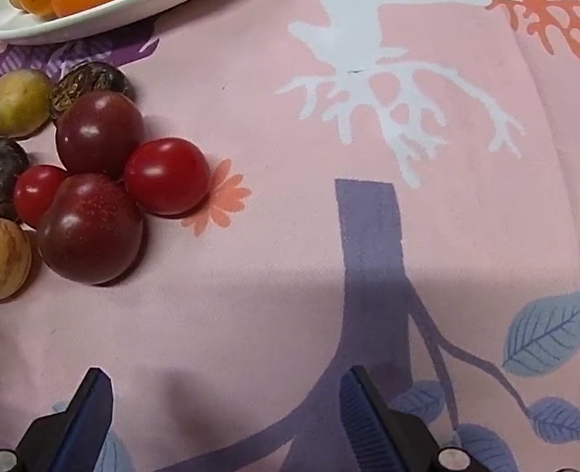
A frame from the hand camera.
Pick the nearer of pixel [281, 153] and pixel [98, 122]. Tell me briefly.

Looks like pixel [98, 122].

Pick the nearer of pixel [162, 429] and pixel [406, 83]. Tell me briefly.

Looks like pixel [162, 429].

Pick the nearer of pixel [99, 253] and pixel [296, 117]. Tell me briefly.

Looks like pixel [99, 253].

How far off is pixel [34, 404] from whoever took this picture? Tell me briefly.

Maybe 140 mm.

